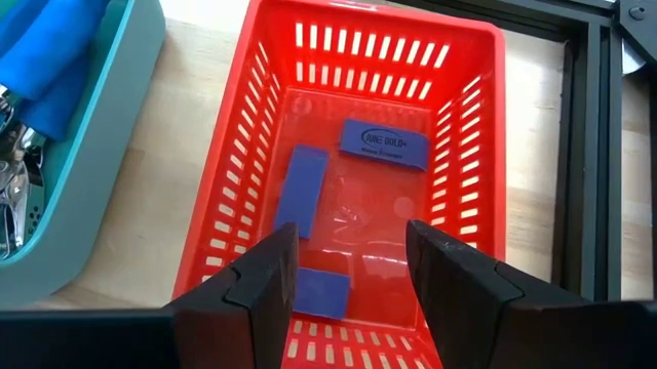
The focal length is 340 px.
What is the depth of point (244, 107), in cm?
14.7
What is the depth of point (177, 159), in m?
0.187
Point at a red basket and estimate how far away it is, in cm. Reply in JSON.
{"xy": [482, 32], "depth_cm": 15.3}
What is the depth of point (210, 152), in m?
0.129
